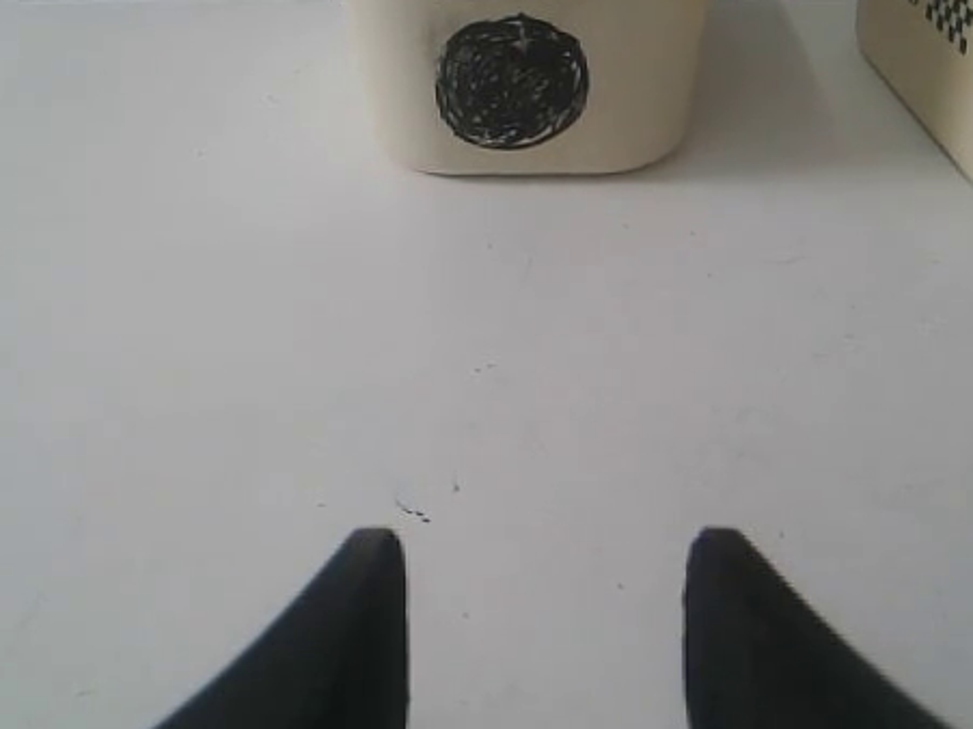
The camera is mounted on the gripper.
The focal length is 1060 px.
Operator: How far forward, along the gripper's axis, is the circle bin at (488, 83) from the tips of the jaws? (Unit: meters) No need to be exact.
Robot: around 0.37m
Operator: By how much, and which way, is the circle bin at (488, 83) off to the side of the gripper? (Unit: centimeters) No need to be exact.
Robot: left by 2cm
